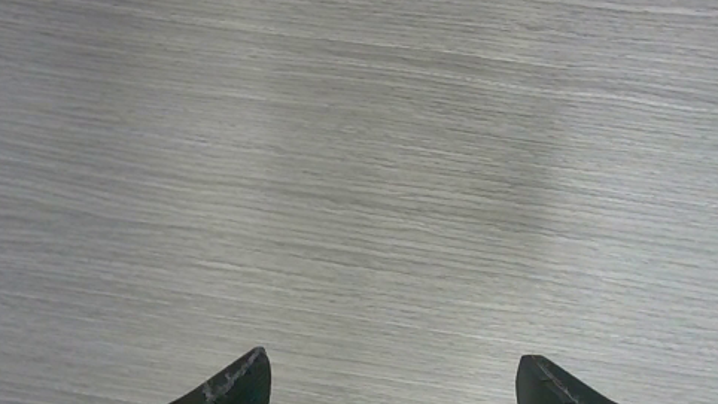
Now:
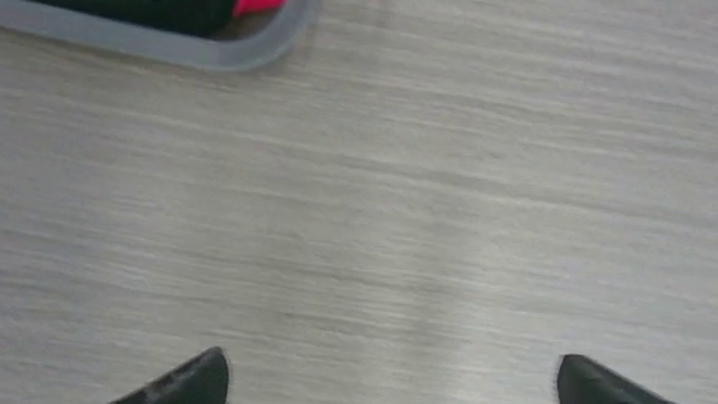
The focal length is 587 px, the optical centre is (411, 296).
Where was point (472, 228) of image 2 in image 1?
[499, 131]
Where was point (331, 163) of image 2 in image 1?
[315, 50]
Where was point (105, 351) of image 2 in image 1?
[93, 283]
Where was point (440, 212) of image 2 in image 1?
[456, 110]
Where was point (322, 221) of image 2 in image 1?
[309, 128]
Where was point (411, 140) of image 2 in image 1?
[417, 12]
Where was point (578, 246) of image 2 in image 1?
[642, 151]
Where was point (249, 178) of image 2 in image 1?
[218, 76]
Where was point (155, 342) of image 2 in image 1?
[142, 274]
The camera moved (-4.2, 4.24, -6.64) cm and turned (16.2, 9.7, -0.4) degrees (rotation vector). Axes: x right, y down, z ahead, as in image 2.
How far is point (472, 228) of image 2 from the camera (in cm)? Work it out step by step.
Same point in image 1: (499, 131)
Lens distortion: small
Without the rotation = (499, 131) rotated by (-16.2, -9.7, 0.4) degrees = (397, 303)
Shift in x = 397 - 472 = -75 px
Pixels from centre = 397 - 411 = -14 px
Depth = (focal length * move right - pixels from centre * move ahead) / shift = (587 * (-4.2) - (-14) * (-6.64)) / (-75) = (-2465.4 - 92.96) / (-75) = -2558.36 / (-75) = 34.1 cm
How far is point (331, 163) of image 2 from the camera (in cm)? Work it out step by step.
Same point in image 1: (315, 50)
Lens distortion: small
Without the rotation = (315, 50) rotated by (-16.2, -9.7, 0.4) degrees = (221, 222)
Shift in x = 221 - 331 = -110 px
Pixels from centre = 221 - 411 = -190 px
Depth = (focal length * move right - pixels from centre * move ahead) / shift = (587 * (-4.2) - (-190) * (-6.64)) / (-110) = (-2465.4 - 1261.6) / (-110) = -3727 / (-110) = 33.9 cm
